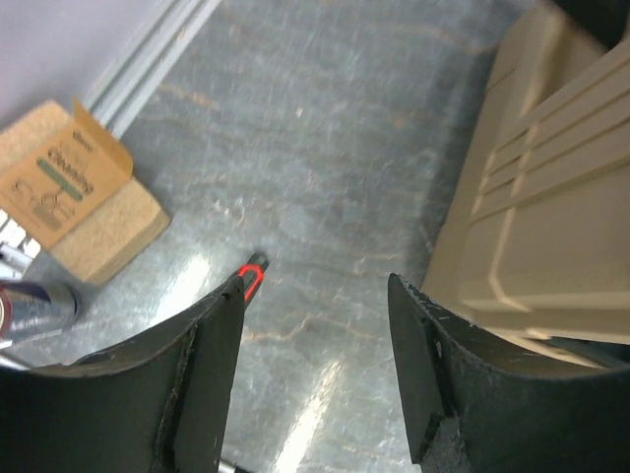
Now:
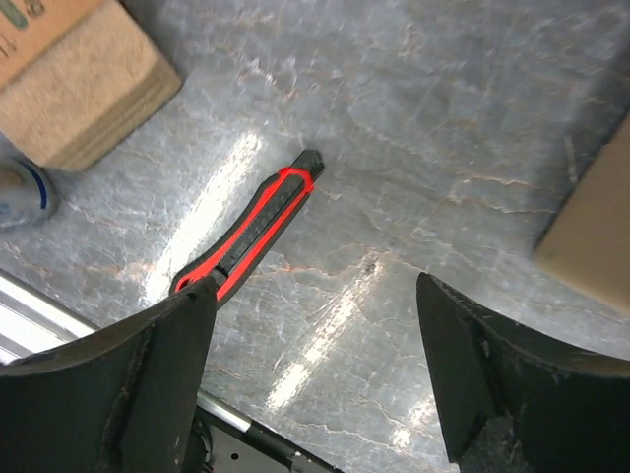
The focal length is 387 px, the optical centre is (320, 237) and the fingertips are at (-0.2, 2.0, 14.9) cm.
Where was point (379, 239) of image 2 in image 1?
[312, 306]
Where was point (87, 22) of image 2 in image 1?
[118, 193]
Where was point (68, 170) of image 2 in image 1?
[95, 285]
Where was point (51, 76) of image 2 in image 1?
[95, 225]
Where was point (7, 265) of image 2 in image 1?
[39, 363]
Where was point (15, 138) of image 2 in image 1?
[69, 266]
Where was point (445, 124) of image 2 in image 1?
[342, 227]
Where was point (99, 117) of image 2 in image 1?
[124, 246]
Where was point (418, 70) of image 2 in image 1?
[320, 197]
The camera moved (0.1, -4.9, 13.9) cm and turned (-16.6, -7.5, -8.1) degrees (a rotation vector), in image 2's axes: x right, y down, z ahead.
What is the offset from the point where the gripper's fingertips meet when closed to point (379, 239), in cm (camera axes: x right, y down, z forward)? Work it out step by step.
In image 1: (312, 306)
Lens distortion: small
With the camera's turn undone = (312, 306) rotated by (16.6, 7.5, 8.1) degrees = (361, 195)
Shift in y = 195 − 239 = -44 px
Pixels from centre = 195 − 237 = -42 px
Depth = (focal length × move down − pixels from centre × move ahead) ÷ shift = (387 × (-4.9) − (-42) × 13.9) ÷ (-44) = (-1896.3 − (-583.8)) ÷ (-44) = -1312.5 ÷ (-44) = 29.8 cm
Right of the camera = (x − centre x) × depth ÷ focal length = (379 − 320) × 29.8 ÷ 387 = 4.5 cm
Down from the camera = (y − centre y) × depth ÷ focal length = (239 − 237) × 29.8 ÷ 387 = 0.2 cm
Offset = (right, down, depth) − fingertips = (4.5, 0.2, 29.8) − (-0.2, 2.0, 14.9) = (4.7, -1.8, 14.9) cm
If I closed now, would that point be between the fingertips? no
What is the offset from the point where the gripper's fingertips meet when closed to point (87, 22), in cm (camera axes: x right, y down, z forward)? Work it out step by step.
In image 1: (118, 193)
Lens distortion: small
With the camera's turn undone = (118, 193) rotated by (16.6, 7.5, 8.1) degrees = (181, 52)
Shift in x = 181 − 87 = 94 px
Pixels from centre = 181 − 320 = -139 px
Depth = (focal length × move right − pixels from centre × move ahead) ÷ shift = (387 × 0.1 − (-139) × 13.9) ÷ 94 = (38.7 − (-1932.1)) ÷ 94 = 1970.8 ÷ 94 = 21.0 cm
Right of the camera ≈ -12.9 cm
Down from the camera ≈ -11.9 cm
Offset = (right, down, depth) − fingertips = (-12.9, -11.9, 21.0) − (-0.2, 2.0, 14.9) = (-12.7, -13.9, 6.1) cm
If I closed now, would that point be between the fingertips? no
